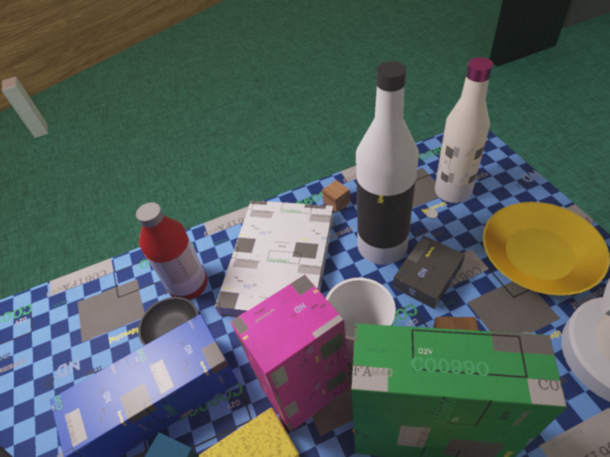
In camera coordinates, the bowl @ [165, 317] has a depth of 65.6 cm.
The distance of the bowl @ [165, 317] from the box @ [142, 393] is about 15.1 cm.
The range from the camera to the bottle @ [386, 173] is 53.8 cm.
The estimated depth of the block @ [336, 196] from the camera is 73.5 cm.
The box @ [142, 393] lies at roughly 51.8 cm from the camera.
